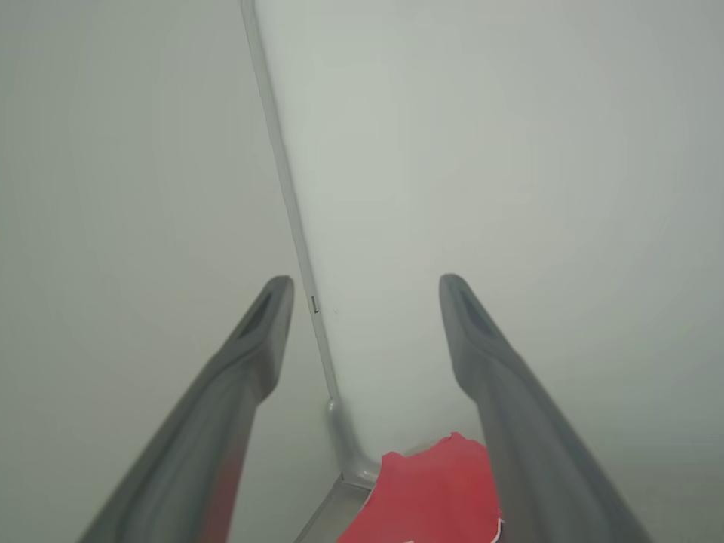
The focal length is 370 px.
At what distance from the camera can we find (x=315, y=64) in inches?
24.56

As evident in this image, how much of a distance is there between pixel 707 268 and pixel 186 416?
586 millimetres

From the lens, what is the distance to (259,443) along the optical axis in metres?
0.61

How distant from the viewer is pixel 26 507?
1.179 ft

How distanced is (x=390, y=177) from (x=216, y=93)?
0.965 ft

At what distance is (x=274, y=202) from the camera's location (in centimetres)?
64.3

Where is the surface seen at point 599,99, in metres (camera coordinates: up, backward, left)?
(0.217, -0.441, -0.301)

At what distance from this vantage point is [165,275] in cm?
48.3

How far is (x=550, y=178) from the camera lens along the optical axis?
0.49 metres

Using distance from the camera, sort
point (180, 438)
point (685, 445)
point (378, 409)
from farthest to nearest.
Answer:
1. point (378, 409)
2. point (685, 445)
3. point (180, 438)

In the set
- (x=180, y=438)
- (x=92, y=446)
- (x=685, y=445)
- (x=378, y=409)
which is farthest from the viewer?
(x=378, y=409)

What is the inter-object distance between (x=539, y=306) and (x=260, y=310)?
54.4 cm

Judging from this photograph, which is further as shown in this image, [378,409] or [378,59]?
[378,409]

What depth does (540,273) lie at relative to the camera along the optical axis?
534mm

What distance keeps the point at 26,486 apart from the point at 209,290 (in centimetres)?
27.5

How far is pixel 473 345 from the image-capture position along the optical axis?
78 millimetres

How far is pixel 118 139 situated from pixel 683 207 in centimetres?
68.8

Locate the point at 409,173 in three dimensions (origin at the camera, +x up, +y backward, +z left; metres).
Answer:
(0.159, -0.593, -0.078)

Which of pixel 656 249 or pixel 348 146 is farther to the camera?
pixel 348 146

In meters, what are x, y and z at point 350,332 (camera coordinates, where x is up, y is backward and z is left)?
(-0.123, -0.753, 0.023)

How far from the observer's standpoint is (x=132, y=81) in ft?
1.49

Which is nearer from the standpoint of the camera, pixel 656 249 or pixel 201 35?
pixel 656 249
